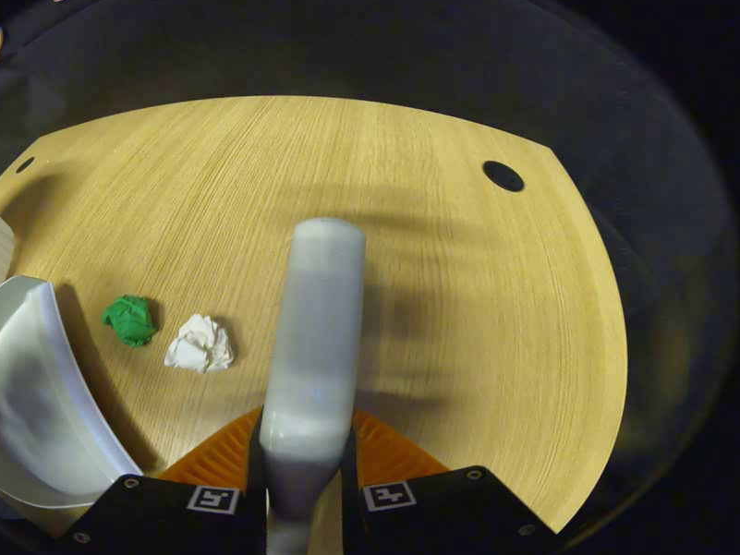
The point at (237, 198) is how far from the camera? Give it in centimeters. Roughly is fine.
21cm

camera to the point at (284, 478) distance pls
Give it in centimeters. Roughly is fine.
9cm

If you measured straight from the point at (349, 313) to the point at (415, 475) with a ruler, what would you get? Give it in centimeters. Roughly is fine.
7cm

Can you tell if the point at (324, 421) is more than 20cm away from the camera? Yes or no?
no

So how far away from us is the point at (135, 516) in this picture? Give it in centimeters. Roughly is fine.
3cm

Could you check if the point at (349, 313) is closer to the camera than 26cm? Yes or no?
yes

